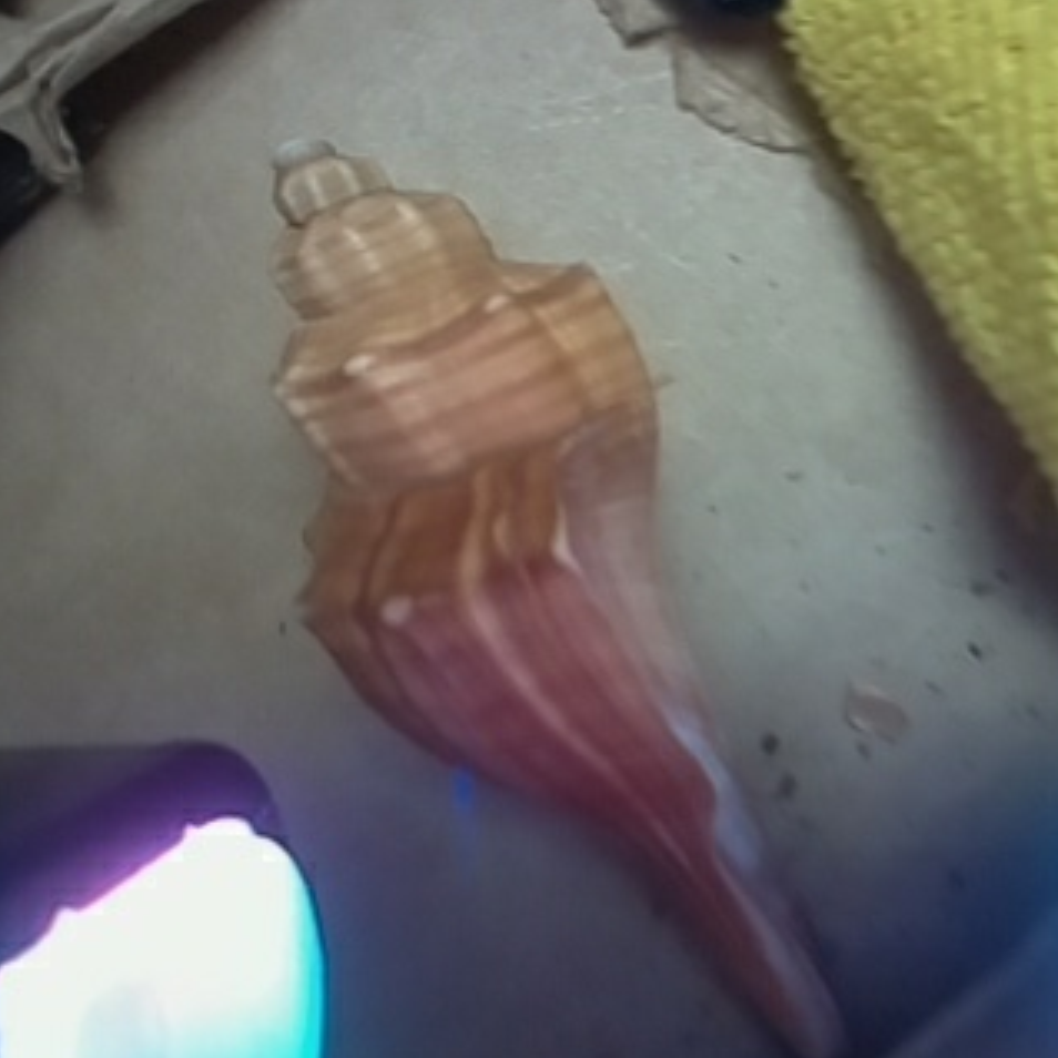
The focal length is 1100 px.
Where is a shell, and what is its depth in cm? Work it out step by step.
Pixel: (467, 390)
Edges: (346, 671), (656, 580)
Size in the image = sqrt((656 - 346)^2 + (671 - 580)^2) = 323 px
Actual size: about 2.1 cm
Distance = focal length * actual size / size in the image = 1100 * 2.1 / 323 = 7.2 cm
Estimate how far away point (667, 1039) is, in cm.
9.1
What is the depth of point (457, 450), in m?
0.07
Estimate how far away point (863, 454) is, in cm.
9.5
